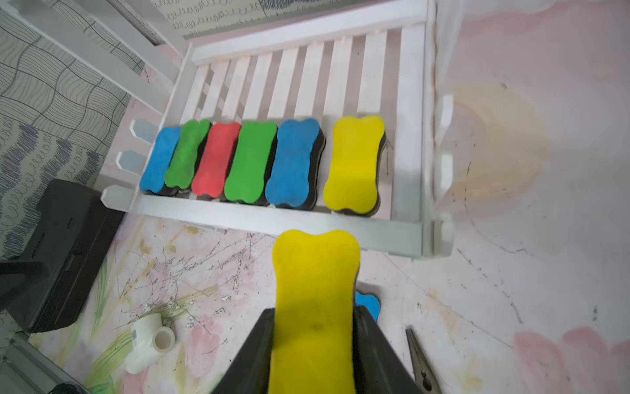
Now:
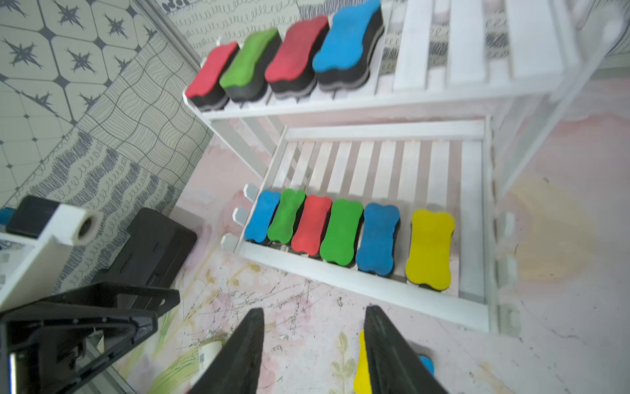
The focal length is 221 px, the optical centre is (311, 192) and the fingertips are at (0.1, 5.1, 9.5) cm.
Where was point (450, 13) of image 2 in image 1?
out of view
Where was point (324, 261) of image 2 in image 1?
[235, 203]
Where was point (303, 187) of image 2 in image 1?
[213, 118]
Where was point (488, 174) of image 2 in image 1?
[429, 60]
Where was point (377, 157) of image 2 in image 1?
[301, 66]
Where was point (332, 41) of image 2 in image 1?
out of view
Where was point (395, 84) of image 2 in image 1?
out of view
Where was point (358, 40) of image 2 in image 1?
out of view
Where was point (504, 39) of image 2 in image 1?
out of view
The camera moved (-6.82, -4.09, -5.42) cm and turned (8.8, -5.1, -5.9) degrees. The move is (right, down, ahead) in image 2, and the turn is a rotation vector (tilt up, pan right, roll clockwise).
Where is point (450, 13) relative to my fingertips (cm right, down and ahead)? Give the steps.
In image 1: out of view, so can't triangulate
Depth ≈ 15.5 cm
Right of the camera ≈ 9.8 cm
Down from the camera ≈ -11.8 cm
From the fingertips = (right, down, depth) − fingertips = (9.8, -11.8, 15.5) − (0.1, 5.1, 9.5) = (9.7, -16.9, 6.0) cm
Would the fingertips close on that exact spot? no
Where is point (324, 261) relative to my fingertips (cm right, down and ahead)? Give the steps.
In image 1: (235, 203)
Lens distortion: small
Without the rotation = (235, 203) rotated by (-8.8, 5.1, 5.9) degrees = (253, 230)
Parallax in x = 253 − 324 = -71 px
Pixels from centre = 253 − 311 = -58 px
Depth = (focal length × move right − pixels from centre × move ahead) ÷ parallax = (221 × (-6.82) − (-58) × (-5.42)) ÷ (-71) = (-1507.22 − 314.36) ÷ (-71) = -1821.58 ÷ (-71) = 25.7 cm
Right of the camera ≈ 1.4 cm
Down from the camera ≈ 7.5 cm
From the fingertips = (right, down, depth) − fingertips = (1.4, 7.5, 25.7) − (0.1, 5.1, 9.5) = (1.3, 2.4, 16.2) cm
Would the fingertips close on that exact spot? no
